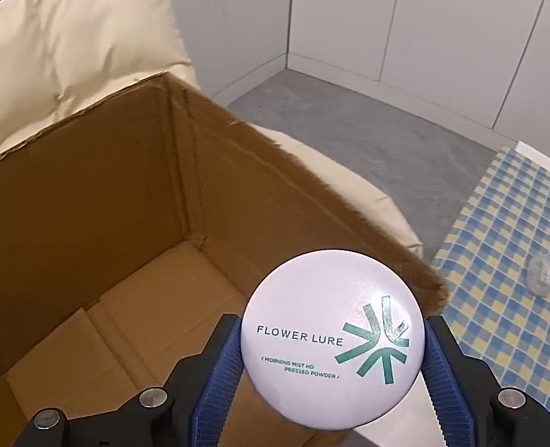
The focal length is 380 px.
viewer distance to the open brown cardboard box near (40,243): 28.9 cm.
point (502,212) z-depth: 43.1 cm.
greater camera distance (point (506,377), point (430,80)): Point (430,80).
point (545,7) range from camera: 79.2 cm.
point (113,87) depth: 43.8 cm.
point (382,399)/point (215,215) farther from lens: Point (215,215).
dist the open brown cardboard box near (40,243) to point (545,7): 130.8 cm.
